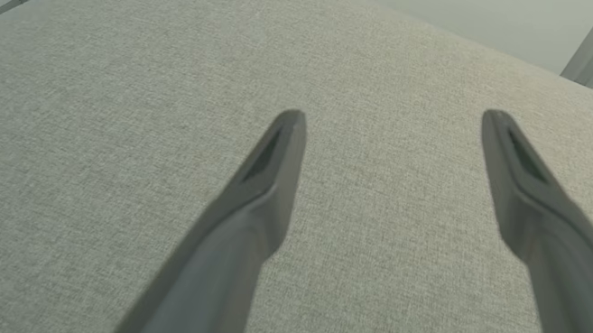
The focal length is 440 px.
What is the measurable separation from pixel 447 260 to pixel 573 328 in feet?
0.65

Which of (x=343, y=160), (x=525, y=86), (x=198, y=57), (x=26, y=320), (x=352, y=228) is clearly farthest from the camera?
(x=525, y=86)

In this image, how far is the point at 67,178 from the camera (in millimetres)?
247

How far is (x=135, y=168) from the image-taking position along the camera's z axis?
25.6 cm

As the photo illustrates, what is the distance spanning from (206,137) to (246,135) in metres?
0.02

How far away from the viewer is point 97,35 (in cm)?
33.2

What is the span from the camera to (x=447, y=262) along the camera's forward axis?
0.812 ft

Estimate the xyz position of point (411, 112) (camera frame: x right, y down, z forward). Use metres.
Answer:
(0.087, -0.041, 0.326)

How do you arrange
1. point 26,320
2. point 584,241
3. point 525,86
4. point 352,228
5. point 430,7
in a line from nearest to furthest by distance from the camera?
point 584,241, point 26,320, point 352,228, point 525,86, point 430,7

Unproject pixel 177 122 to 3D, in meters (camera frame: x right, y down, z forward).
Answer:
(-0.071, -0.028, 0.282)

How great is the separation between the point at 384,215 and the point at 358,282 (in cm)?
4.5

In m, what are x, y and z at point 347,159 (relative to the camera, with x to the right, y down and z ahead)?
(0.033, -0.005, 0.283)

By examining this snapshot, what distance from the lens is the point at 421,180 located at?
0.28m

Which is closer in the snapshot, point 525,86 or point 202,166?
point 202,166

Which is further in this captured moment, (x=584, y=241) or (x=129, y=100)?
(x=129, y=100)

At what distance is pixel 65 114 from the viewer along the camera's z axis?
274mm

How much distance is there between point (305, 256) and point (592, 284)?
0.18 metres

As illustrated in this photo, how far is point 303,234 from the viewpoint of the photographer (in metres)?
0.25

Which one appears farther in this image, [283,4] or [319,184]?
[283,4]

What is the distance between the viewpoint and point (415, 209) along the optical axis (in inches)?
10.48

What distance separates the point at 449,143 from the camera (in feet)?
1.02

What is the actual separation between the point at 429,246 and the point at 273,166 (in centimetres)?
18.7

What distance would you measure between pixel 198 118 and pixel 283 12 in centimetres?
16.6
